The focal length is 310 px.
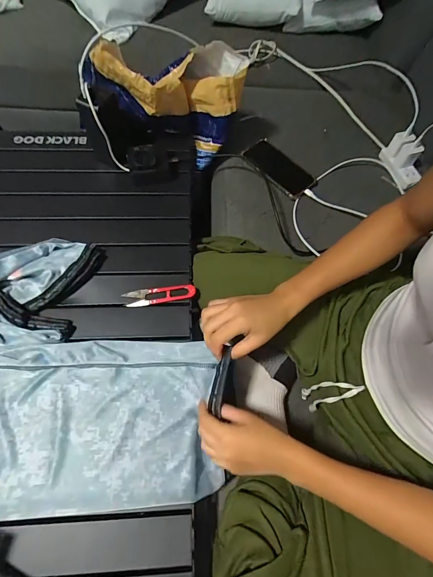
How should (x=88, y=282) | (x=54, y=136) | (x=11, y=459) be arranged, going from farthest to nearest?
(x=54, y=136), (x=88, y=282), (x=11, y=459)

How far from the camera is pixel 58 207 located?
59.1 cm

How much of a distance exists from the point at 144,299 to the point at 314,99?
0.725m

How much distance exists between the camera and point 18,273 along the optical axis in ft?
1.648

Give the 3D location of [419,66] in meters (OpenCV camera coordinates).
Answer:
(0.486, -0.533, 0.753)

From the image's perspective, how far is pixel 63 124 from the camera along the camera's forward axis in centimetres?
100.3

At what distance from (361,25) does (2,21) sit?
1020 mm

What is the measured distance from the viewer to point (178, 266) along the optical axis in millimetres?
564

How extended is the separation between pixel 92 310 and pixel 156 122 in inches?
16.50

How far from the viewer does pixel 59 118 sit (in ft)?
3.244

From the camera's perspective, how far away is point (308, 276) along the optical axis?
42.9 centimetres

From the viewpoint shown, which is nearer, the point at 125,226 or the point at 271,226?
the point at 125,226

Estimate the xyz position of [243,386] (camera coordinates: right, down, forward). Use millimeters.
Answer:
(51, 182, 580)

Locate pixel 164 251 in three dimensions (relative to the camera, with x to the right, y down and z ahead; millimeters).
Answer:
(-94, -67, 571)

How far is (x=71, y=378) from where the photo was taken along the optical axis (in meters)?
0.469

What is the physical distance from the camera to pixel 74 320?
512mm

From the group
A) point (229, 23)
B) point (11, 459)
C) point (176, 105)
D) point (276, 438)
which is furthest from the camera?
point (229, 23)

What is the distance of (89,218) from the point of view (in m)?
0.596

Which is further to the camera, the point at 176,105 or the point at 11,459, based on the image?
the point at 176,105

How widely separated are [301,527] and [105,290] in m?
0.431

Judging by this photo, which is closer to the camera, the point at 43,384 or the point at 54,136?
the point at 43,384

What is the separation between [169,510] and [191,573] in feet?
0.235

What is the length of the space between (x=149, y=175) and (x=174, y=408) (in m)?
0.432
